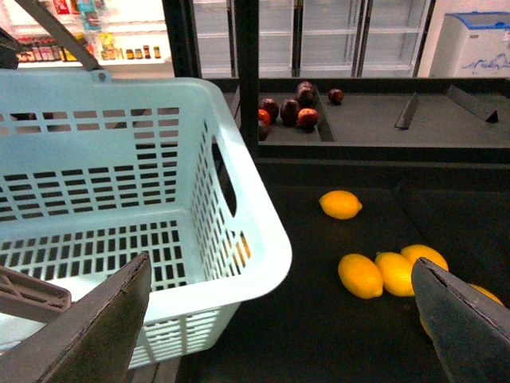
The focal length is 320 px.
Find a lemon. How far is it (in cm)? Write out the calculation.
Location: (360, 275)
Opposite edges: (348, 289), (374, 263)
Apparent size = √((374 - 348)² + (289 - 263)²) = 37 px
Physical size ≈ 6.3 cm
Depth = focal length · physical size / apparent size = 320 · 6.3 / 37 = 54.5 cm
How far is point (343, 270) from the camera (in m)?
0.529
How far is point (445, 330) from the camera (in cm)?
8.5
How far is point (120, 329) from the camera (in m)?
0.081
